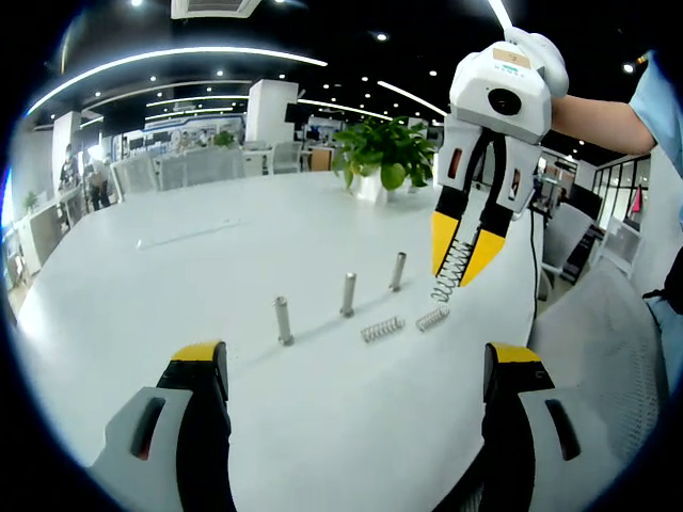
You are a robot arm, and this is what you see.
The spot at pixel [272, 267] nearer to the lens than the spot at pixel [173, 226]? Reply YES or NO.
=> YES
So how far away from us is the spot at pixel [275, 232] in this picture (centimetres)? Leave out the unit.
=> 45.1
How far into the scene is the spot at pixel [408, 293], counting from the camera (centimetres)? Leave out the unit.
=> 31.1
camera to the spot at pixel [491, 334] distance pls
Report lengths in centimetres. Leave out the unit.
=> 23.9
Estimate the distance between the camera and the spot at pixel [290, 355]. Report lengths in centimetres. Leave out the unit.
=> 19.9
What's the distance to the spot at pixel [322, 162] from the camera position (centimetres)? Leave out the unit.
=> 410.6
